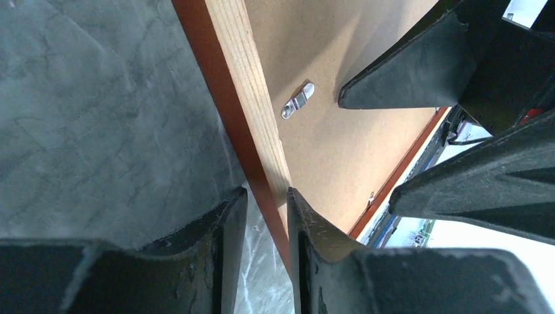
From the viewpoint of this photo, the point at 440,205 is 10.0 centimeters away.
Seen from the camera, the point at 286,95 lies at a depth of 13.5 centimeters.
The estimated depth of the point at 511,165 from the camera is 8.8 centimeters.
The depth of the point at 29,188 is 8.0 centimeters.
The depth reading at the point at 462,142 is 58.3 centimeters.
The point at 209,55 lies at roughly 9.6 centimeters from the camera.
